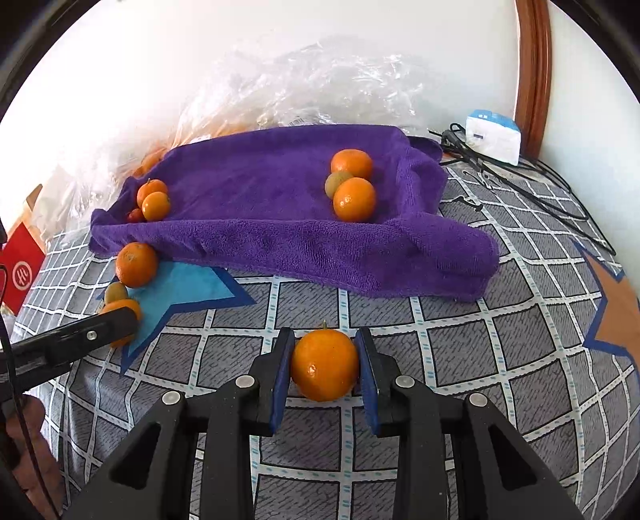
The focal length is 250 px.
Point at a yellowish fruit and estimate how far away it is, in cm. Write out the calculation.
Pixel: (339, 177)
Opposite edges: (325, 193), (345, 171)
Span in pixels = √((345 − 325)² + (193 − 171)²) = 30 px
Actual span ≈ 2.5 cm
Depth = focal length × actual span ÷ span in pixels = 250 × 2.5 ÷ 30 = 20.8 cm
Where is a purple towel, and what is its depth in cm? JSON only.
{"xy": [252, 206], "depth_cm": 21.3}
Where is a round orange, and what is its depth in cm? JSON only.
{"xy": [136, 262], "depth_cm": 15.3}
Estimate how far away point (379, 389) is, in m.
0.07
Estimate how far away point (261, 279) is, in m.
0.16
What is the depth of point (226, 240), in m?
0.15
